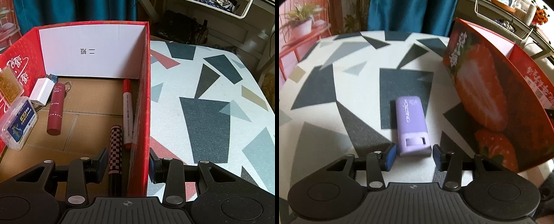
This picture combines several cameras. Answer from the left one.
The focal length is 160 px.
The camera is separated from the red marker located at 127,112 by 10.7 inches.
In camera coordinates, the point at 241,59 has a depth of 38.5 inches.
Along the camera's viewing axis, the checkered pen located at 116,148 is 8.8 inches out.
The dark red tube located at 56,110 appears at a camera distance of 10.3 inches.
